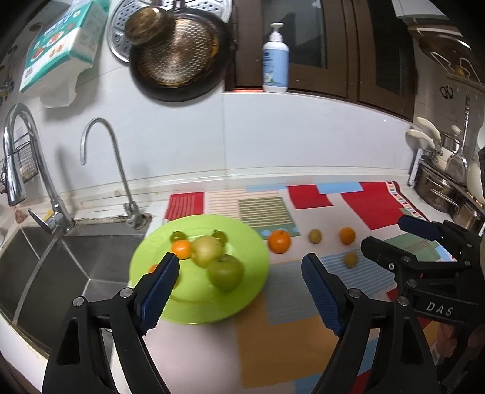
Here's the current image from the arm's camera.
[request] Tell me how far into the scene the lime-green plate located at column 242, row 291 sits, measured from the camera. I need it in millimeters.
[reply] 230 mm
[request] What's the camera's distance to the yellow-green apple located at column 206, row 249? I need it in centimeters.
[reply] 25.5 cm
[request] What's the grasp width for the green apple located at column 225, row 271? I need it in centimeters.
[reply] 4.6 cm
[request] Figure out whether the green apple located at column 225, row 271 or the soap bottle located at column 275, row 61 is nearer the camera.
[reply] The green apple
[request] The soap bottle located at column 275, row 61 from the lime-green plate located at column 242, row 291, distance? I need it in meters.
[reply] 0.454 m
